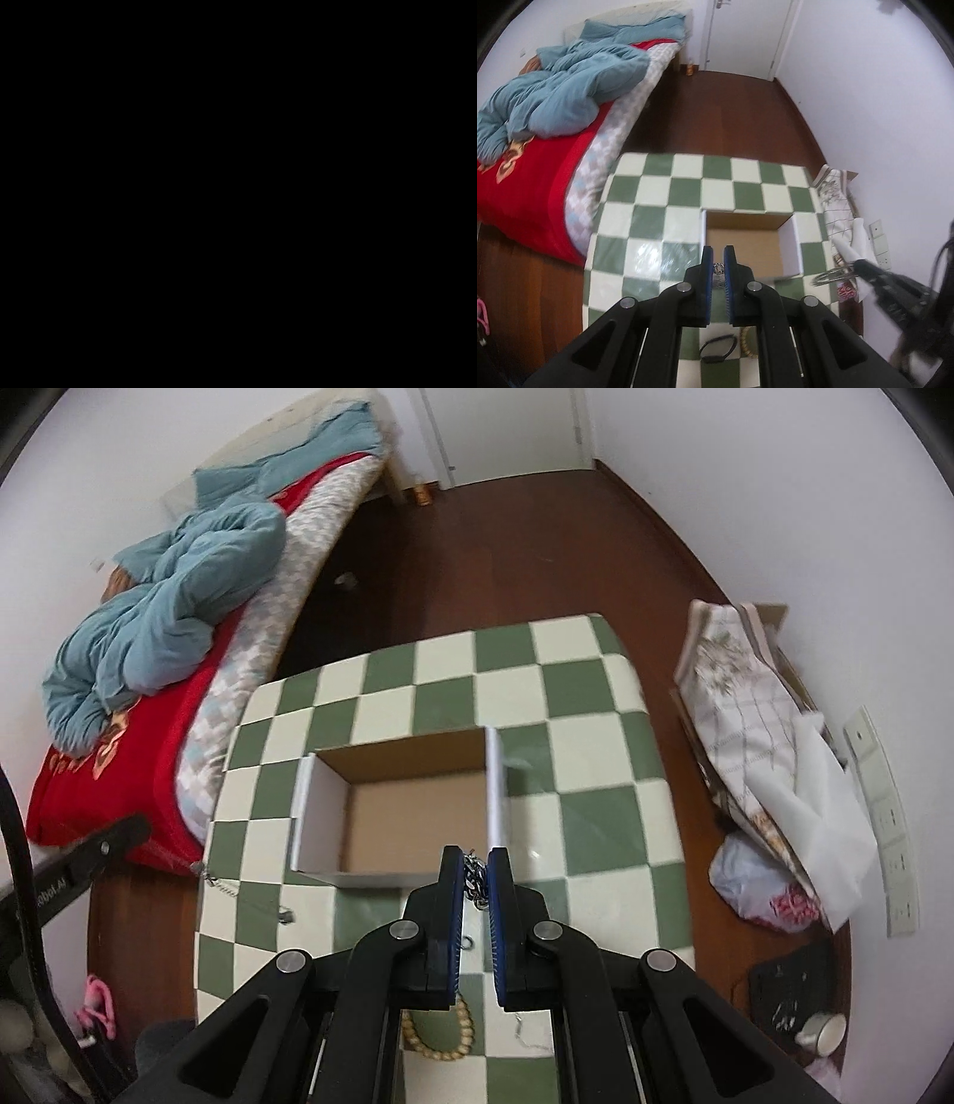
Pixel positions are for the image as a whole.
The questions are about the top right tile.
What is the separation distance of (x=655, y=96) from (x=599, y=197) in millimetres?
1405

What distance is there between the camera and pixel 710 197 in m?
0.426

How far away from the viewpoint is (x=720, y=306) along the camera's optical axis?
0.311 m

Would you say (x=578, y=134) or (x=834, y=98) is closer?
(x=578, y=134)

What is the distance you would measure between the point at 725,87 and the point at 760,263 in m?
1.845

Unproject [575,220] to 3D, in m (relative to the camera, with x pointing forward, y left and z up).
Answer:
(0.343, 0.343, -0.045)

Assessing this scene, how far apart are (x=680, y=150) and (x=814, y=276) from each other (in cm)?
100.9

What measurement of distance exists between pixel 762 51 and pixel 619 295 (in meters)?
2.463

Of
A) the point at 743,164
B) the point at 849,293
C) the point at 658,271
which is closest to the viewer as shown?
the point at 658,271

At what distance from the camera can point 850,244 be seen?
26.17 inches

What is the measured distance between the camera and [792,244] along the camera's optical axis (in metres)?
0.334

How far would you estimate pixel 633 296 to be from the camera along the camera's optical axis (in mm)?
294

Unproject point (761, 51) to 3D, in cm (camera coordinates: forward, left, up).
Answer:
(156.2, -52.5, 179.1)

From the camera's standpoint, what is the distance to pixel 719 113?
53.84 inches

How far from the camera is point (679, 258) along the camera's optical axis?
0.348m

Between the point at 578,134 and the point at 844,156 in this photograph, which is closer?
the point at 578,134

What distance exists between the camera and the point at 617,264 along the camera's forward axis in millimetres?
318
